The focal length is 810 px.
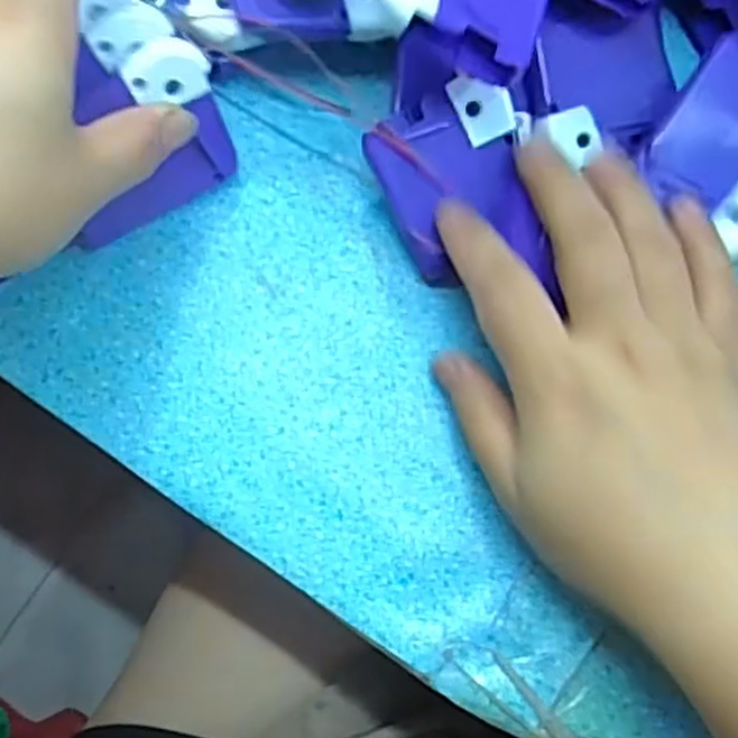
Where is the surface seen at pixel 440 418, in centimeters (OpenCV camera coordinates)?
(2.5, 1.9, 29.2)

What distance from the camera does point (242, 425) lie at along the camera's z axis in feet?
0.94

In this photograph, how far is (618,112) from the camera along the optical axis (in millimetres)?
309

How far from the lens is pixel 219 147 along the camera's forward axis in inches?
11.53

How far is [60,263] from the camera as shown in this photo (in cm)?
29.9

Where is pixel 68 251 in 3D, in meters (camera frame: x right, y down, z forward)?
(-0.112, -0.043, 0.297)

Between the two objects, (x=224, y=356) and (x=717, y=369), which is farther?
(x=224, y=356)

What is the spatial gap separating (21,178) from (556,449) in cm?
16.6

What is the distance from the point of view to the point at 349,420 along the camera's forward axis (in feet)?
0.95

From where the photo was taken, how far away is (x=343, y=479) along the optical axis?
285 mm

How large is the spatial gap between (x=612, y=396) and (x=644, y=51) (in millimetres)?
143

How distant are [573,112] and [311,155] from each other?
97mm

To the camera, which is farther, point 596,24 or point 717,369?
point 596,24

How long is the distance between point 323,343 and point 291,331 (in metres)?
0.01

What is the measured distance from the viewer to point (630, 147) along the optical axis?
305 millimetres

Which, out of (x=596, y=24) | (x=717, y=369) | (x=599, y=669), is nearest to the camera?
(x=717, y=369)

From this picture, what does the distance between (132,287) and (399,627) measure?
15.6 centimetres

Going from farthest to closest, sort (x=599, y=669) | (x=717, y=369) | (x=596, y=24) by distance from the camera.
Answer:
1. (x=596, y=24)
2. (x=599, y=669)
3. (x=717, y=369)

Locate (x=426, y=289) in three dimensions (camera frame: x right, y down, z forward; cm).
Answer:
(2.0, -2.8, 30.1)

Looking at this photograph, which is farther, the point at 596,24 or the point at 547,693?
the point at 596,24

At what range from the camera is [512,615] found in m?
0.28

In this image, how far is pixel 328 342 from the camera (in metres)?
0.30

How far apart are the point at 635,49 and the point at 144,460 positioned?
0.758 feet
